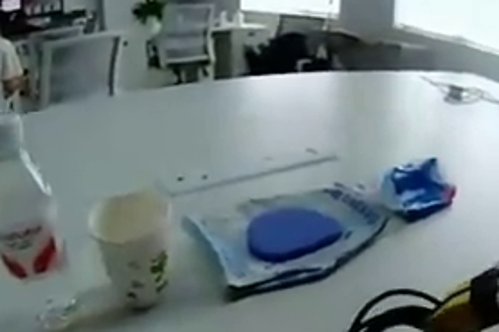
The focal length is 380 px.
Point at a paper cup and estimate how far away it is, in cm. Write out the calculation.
Pixel: (127, 224)
Edge pixels: (128, 193), (128, 305)
Span in pixels = 305 - 193 = 112 px
True span ~ 9.7 cm
Depth = focal length * true span / span in pixels = 380 * 9.7 / 112 = 32.9 cm
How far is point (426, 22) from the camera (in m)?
2.226
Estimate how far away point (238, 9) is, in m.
4.187
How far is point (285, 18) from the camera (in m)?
2.840
